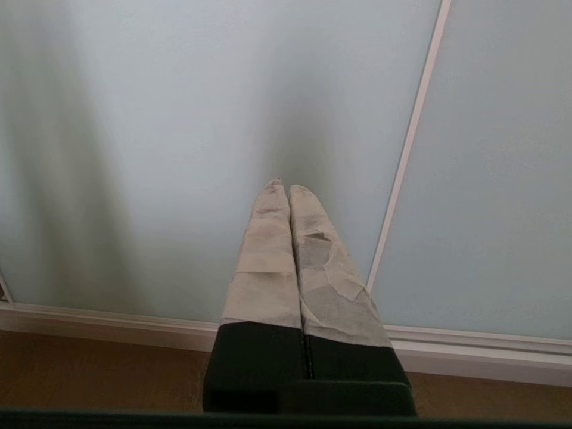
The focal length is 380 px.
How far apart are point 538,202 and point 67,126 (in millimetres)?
807

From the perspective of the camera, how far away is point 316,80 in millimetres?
569

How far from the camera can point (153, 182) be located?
0.674m

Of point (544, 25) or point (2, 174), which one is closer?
point (544, 25)

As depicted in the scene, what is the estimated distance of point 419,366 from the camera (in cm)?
92.2

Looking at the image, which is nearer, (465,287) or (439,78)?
(439,78)

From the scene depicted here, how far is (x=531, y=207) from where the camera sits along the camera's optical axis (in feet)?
2.266

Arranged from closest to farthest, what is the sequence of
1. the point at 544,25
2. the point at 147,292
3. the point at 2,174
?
the point at 544,25
the point at 2,174
the point at 147,292

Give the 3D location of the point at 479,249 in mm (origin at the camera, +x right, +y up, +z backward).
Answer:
(358, -66, -745)

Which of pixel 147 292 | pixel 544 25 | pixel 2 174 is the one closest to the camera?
pixel 544 25

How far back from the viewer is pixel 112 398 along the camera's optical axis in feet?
2.662

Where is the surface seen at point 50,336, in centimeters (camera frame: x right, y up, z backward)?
(-60.2, -31.4, -92.7)

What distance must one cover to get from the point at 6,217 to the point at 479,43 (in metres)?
0.888

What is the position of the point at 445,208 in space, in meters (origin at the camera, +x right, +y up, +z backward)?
(0.277, 0.009, -0.696)

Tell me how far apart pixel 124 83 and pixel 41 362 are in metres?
0.720

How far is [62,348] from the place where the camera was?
903mm

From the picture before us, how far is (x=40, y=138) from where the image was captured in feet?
2.064

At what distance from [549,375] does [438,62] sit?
798 millimetres

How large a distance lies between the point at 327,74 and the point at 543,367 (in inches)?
32.68

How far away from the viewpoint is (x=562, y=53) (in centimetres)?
54.6

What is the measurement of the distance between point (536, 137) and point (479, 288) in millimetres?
324

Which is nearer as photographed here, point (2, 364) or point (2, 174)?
point (2, 174)

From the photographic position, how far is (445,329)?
87.6 centimetres
